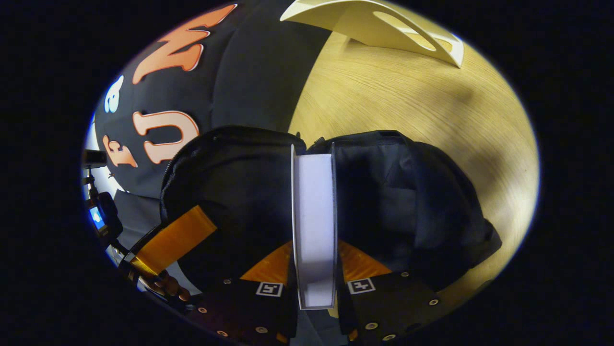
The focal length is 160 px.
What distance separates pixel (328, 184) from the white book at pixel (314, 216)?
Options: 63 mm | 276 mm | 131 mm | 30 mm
30 mm
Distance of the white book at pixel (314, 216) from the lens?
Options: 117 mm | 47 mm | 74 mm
117 mm
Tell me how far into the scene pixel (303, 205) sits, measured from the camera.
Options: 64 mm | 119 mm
119 mm
